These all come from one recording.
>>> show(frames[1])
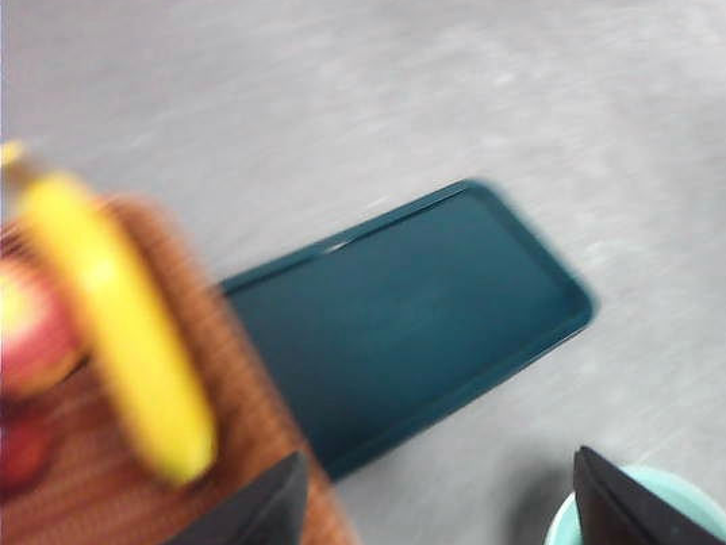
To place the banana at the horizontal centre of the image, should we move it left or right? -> right
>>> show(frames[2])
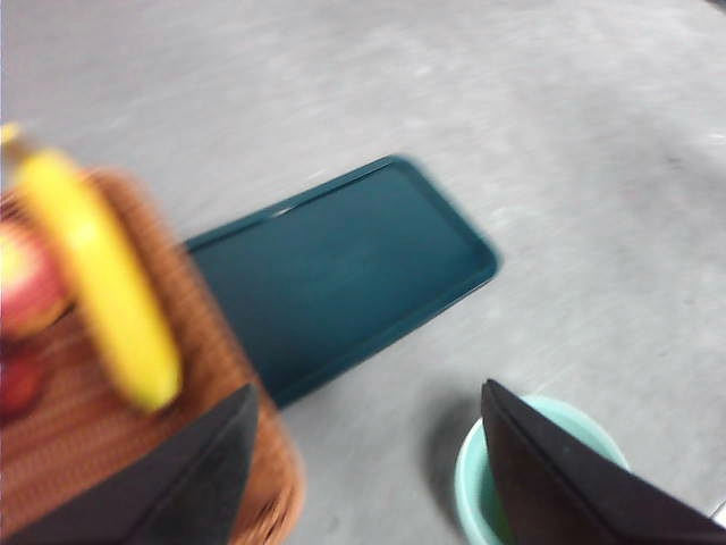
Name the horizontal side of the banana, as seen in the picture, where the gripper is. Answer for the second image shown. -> right
